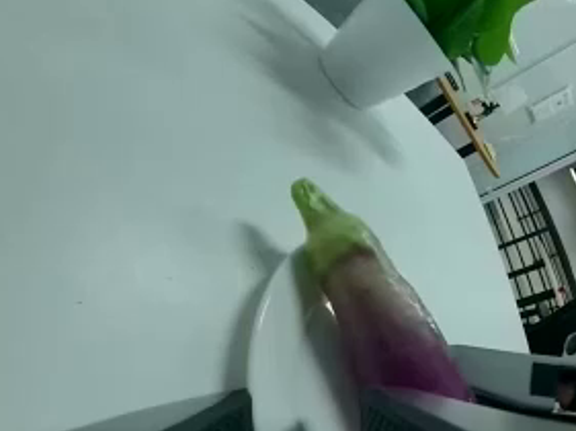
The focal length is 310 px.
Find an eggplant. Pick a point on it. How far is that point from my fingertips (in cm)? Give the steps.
Where the fingertips would meet: at (329, 382), depth ≈ 11.0 cm
Eggplant: at (392, 341), depth ≈ 11.5 cm
Ahead = object depth − fingertip depth = 11.5 − 11.0 = 0.5 cm
Right of the fingertips ≈ 2.5 cm
Down from the fingertips ≈ -1.4 cm
Distance = √(ahead² + right² + down²) = √(0.5² + 2.5² + (-1.4)²) = 2.9 cm
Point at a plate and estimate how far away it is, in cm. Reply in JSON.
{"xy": [306, 401], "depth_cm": 11.6}
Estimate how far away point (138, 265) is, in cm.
9.7
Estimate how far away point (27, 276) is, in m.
0.07
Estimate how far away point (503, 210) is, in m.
3.84
